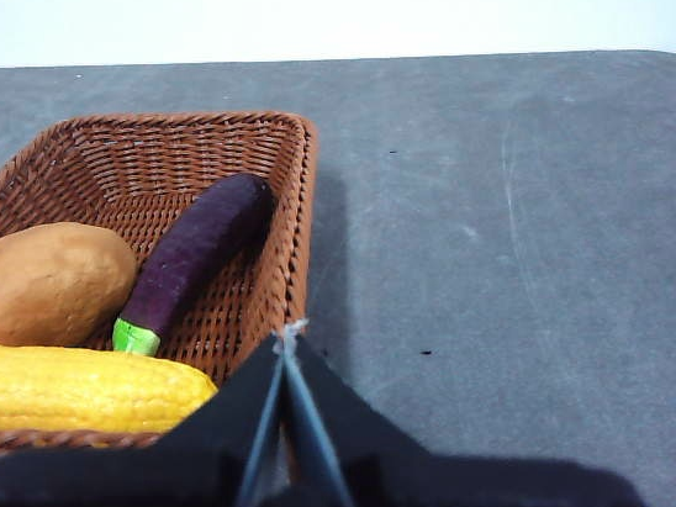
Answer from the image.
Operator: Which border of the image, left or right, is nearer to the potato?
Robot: left
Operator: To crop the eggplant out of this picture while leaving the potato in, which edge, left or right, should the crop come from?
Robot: right
